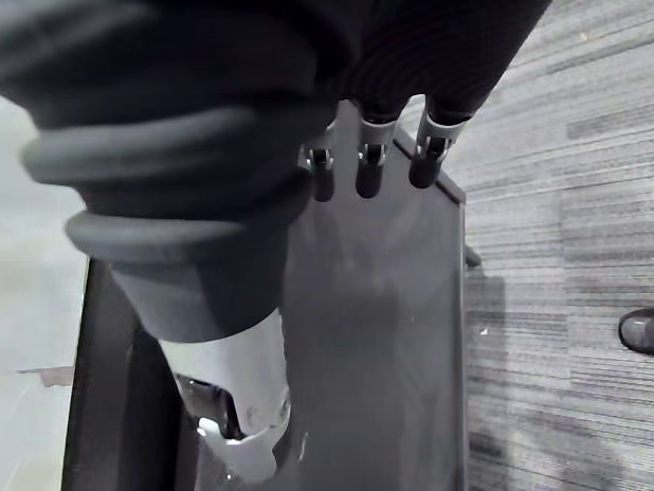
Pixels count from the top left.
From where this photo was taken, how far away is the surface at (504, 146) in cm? 66.2cm.
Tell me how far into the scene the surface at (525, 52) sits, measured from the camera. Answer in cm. 67.4cm.
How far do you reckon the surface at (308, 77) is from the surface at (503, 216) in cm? 68.2cm.
